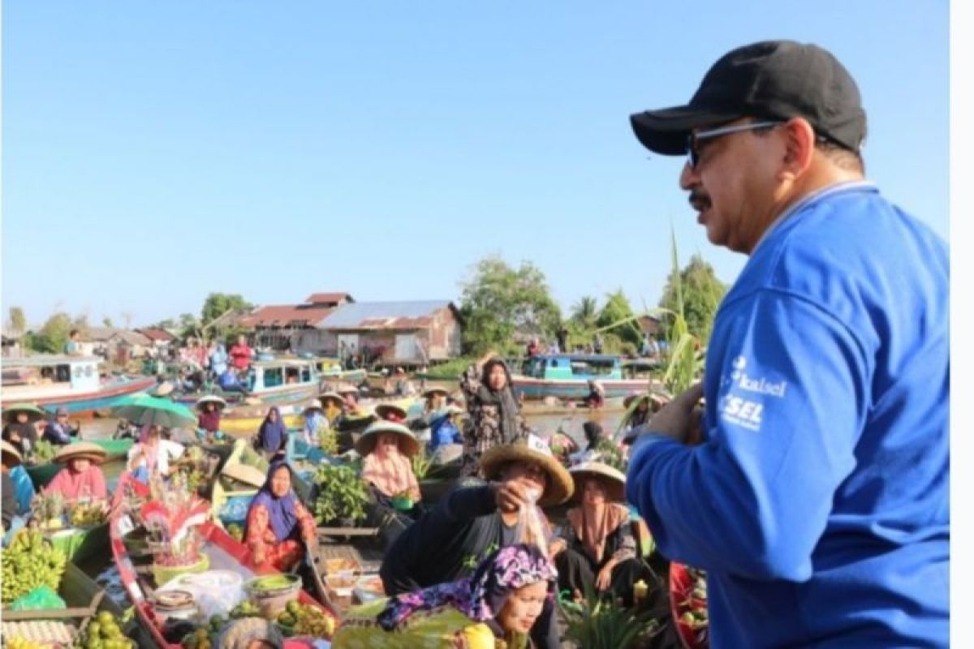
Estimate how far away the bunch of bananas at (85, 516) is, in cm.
785.9
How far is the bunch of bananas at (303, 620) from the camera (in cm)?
457.4
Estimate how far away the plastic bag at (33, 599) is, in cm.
534.2
